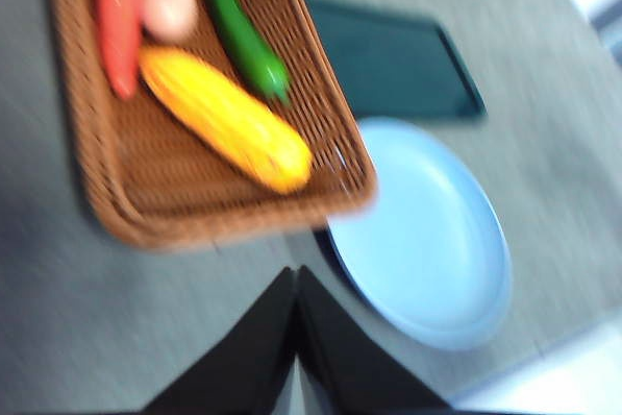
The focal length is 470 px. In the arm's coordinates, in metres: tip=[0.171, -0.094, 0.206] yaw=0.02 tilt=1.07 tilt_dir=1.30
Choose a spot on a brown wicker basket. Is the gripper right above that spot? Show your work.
Brown wicker basket: pixel (96, 170)
Spot straight below the gripper: (140, 408)
Offset right in the picture ≈ -0.056 m
Offset up in the picture ≈ 0.096 m
Picture right, in the arm's axes = (cos(yaw), sin(yaw)) = (cos(0.02), sin(0.02)) = (1.000, 0.020)
Picture up, in the arm's axes = (-sin(yaw), cos(yaw)) = (-0.020, 1.000)
Move = offset right * picture right + offset up * picture up = -0.056 * (1.000, 0.020) + 0.096 * (-0.020, 1.000) = (-0.058, 0.095) m
New position = tip + move = (0.171, -0.094) + (-0.058, 0.095) = (0.113, 0.001) m
Distance to move = sqrt((-0.058)^2 + 0.095^2) = 0.111 m
Lined up (within 0.02 m)? 0.111 >= 0.02, so no
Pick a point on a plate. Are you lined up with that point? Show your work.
Plate: pixel (429, 238)
Spot straight below the gripper: (140, 408)
Offset right in the picture ≈ 0.237 m
Offset up in the picture ≈ 0.159 m
Picture right, in the arm's axes = (cos(yaw), sin(yaw)) = (cos(0.02), sin(0.02)) = (1.000, 0.020)
Picture up, in the arm's axes = (-sin(yaw), cos(yaw)) = (-0.020, 1.000)
Move = offset right * picture right + offset up * picture up = 0.237 * (1.000, 0.020) + 0.159 * (-0.020, 1.000) = (0.234, 0.164) m
New position = tip + move = (0.171, -0.094) + (0.234, 0.164) = (0.405, 0.070) m
Distance to move = sqrt(0.234^2 + 0.164^2) = 0.286 m
Lined up (within 0.02 m)? 0.286 >= 0.02, so no
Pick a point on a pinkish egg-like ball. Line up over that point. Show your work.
Pinkish egg-like ball: pixel (169, 3)
Spot straight below the gripper: (140, 408)
Offset right in the picture ≈ -0.041 m, ignoring height (the point only appears right of the landing spot because of the viewpoint)
Offset up in the picture ≈ 0.258 m
Picture right, in the arm's axes = (cos(yaw), sin(yaw)) = (cos(0.02), sin(0.02)) = (1.000, 0.020)
Picture up, in the arm's axes = (-sin(yaw), cos(yaw)) = (-0.020, 1.000)
Move = offset right * picture right + offset up * picture up = -0.041 * (1.000, 0.020) + 0.258 * (-0.020, 1.000) = (-0.046, 0.257) m
New position = tip + move = (0.171, -0.094) + (-0.046, 0.257) = (0.125, 0.163) m
Distance to move = sqrt((-0.046)^2 + 0.257^2) = 0.261 m
Lined up already (within 0.02 m)? 0.261 >= 0.02, so no
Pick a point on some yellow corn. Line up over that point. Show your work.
Yellow corn: pixel (224, 118)
Spot straight below the gripper: (140, 408)
Offset right in the picture ≈ 0.010 m
Offset up in the picture ≈ 0.165 m
Picture right, in the arm's axes = (cos(yaw), sin(yaw)) = (cos(0.02), sin(0.02)) = (1.000, 0.020)
Picture up, in the arm's axes = (-sin(yaw), cos(yaw)) = (-0.020, 1.000)
Move = offset right * picture right + offset up * picture up = 0.010 * (1.000, 0.020) + 0.165 * (-0.020, 1.000) = (0.007, 0.165) m
New position = tip + move = (0.171, -0.094) + (0.007, 0.165) = (0.178, 0.071) m
Distance to move = sqrt(0.007^2 + 0.165^2) = 0.165 m
Lined up already (within 0.02 m)? 0.165 >= 0.02, so no
